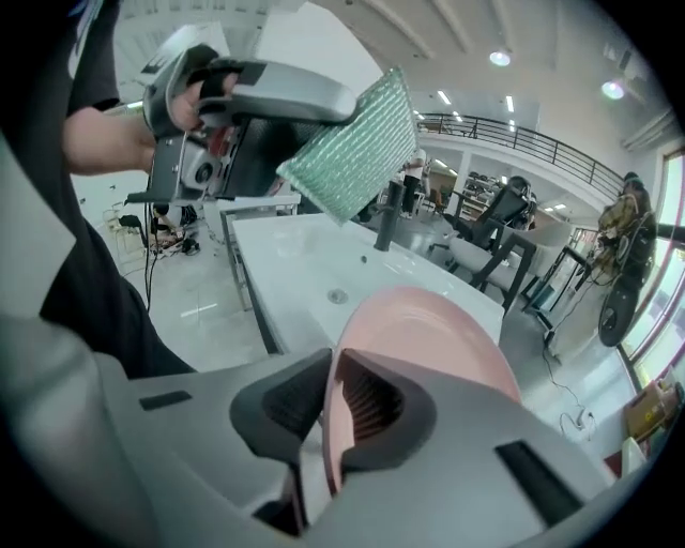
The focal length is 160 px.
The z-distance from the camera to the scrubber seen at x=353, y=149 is 0.099 m.
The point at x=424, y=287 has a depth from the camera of 0.319 m.
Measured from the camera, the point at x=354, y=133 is 0.092 m away.
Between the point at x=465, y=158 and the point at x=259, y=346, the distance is 6.151 m.
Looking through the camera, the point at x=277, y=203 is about 0.846 m away.
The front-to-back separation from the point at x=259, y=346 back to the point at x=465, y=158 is 2.586 m.
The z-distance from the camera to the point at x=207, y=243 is 1.862 m.
